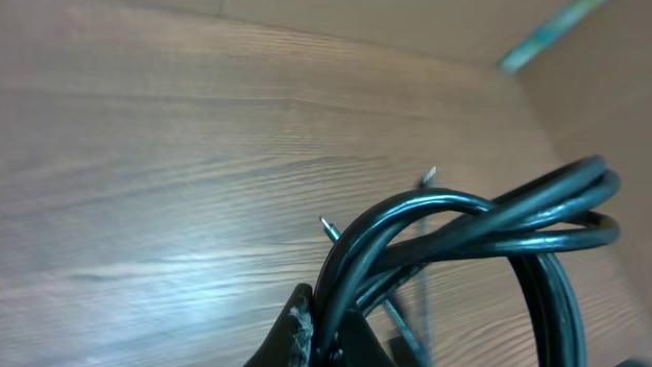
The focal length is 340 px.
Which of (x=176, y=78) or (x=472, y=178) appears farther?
(x=472, y=178)

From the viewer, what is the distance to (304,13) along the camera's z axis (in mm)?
575

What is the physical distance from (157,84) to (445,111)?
1.709 feet

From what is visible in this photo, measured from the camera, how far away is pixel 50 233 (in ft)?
1.082

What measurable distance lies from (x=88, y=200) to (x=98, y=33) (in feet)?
0.775

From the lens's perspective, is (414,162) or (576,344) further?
(414,162)

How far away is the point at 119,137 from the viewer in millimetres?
396

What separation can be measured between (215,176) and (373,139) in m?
0.266

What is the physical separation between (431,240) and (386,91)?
22.87 inches

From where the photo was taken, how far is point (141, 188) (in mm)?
382

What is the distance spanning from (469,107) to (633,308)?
50.7 cm

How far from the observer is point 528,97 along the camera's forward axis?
84.1 cm

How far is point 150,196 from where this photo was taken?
1.254 feet

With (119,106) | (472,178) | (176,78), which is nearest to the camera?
(119,106)

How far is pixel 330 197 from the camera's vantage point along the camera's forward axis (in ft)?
1.571

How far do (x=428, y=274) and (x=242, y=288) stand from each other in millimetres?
266

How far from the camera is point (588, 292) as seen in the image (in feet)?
2.028

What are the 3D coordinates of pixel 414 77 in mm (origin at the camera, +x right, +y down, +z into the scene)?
(180, -215, 685)

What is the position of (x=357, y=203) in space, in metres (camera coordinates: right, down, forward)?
(0.045, 0.030, 0.493)

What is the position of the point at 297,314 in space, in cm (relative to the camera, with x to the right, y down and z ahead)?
(-0.6, 2.8, 7.3)

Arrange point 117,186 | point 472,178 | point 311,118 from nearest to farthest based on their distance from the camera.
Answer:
point 117,186 < point 311,118 < point 472,178

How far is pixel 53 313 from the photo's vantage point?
1.002 ft

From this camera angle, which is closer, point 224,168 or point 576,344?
point 576,344
